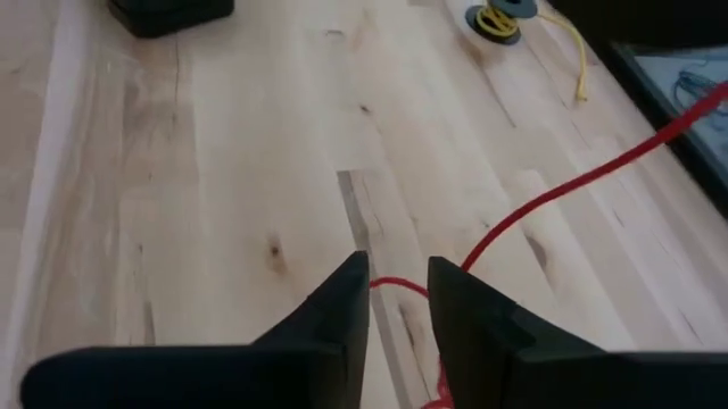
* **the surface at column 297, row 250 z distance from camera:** 22.7 cm
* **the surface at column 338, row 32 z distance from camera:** 34.2 cm
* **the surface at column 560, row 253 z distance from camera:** 27.6 cm
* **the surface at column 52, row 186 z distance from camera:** 21.0 cm
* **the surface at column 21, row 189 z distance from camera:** 20.5 cm
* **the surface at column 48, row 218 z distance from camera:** 20.1 cm
